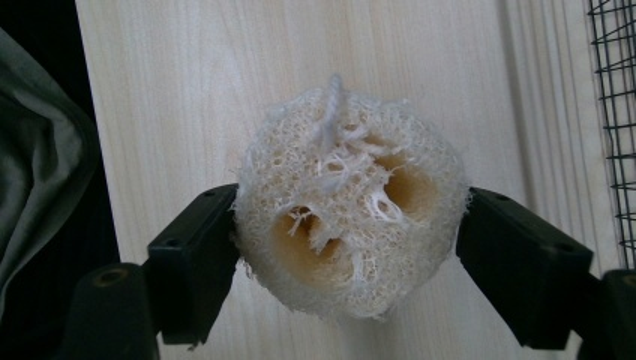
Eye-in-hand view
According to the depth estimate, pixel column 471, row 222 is 8.4 centimeters from the camera.
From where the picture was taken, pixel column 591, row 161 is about 15.1 centimeters away.
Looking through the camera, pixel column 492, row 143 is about 15.5 centimeters away.
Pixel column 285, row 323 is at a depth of 16.5 centimeters.
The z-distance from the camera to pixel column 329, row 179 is 6.9 centimeters.
